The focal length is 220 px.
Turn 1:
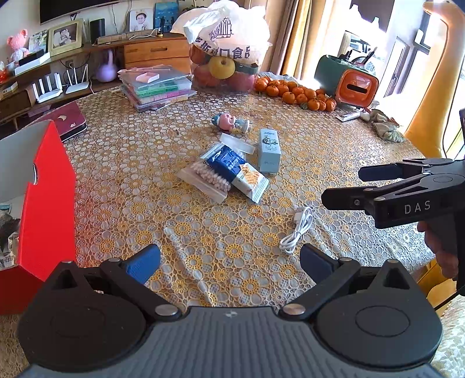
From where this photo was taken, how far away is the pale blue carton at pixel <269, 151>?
About 32 centimetres from the camera.
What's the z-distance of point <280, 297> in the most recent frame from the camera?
Somewhere near 21 centimetres.
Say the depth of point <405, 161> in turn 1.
About 19 centimetres.
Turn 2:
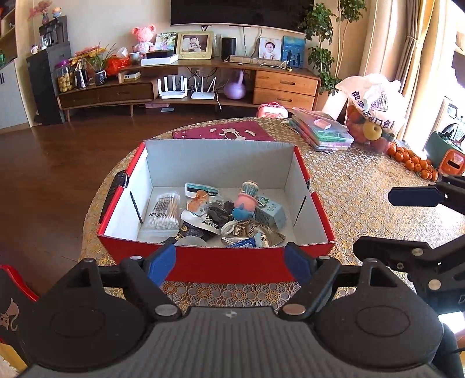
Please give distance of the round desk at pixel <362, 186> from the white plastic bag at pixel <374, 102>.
Close to 27 centimetres.
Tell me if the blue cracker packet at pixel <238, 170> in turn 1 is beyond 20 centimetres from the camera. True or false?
true
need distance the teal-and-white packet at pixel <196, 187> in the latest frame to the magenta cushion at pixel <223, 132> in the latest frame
Close to 24 centimetres.
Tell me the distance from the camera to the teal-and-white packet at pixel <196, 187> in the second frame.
Approximately 40 centimetres.
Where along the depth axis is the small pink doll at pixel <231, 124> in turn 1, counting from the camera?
Maybe 39 centimetres.
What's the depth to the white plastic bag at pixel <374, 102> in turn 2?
51 centimetres from the camera.
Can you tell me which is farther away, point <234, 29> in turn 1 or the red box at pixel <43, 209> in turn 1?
I'd go with point <234, 29> in turn 1.
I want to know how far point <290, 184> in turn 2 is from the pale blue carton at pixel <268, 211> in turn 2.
8 centimetres
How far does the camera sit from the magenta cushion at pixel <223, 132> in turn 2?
Looks like 58 centimetres.
